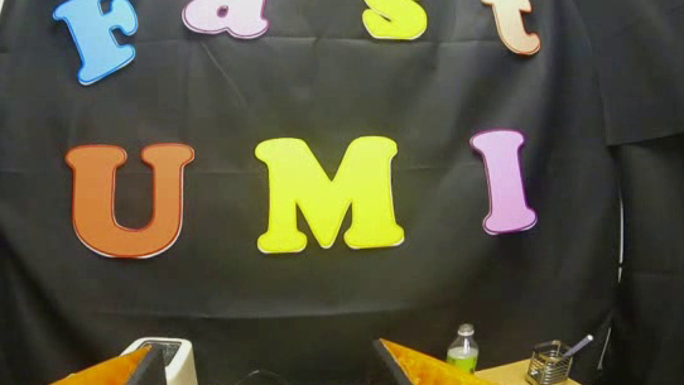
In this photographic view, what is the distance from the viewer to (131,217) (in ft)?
2.713

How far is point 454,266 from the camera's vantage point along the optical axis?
0.949 metres

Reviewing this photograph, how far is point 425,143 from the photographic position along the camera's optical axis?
98.6 centimetres

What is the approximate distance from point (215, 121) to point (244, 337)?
1.879 ft

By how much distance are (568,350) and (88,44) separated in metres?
1.372

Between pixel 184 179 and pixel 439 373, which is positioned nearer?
pixel 439 373

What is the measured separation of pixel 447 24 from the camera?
40.84 inches

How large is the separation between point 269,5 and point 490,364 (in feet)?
3.924

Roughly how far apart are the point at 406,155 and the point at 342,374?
0.625 meters

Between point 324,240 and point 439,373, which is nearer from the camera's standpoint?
point 439,373

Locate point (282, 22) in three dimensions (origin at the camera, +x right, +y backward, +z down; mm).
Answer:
(-140, -936, -492)

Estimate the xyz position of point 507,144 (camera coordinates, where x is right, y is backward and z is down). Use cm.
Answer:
(43.8, -98.9, -13.5)

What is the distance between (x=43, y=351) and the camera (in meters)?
0.721

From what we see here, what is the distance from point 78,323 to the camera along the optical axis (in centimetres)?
76.1

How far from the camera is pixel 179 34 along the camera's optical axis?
873 millimetres

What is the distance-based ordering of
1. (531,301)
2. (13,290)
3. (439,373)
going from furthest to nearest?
(531,301) → (13,290) → (439,373)

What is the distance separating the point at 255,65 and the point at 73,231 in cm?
63.1

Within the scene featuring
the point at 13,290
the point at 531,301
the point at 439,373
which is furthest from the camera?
the point at 531,301

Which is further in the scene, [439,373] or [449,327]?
[449,327]

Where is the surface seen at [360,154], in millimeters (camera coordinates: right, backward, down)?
(45, -956, -101)

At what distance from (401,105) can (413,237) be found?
37.4 centimetres

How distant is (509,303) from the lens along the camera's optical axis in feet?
3.102

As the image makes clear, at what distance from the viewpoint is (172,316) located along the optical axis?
0.819 m
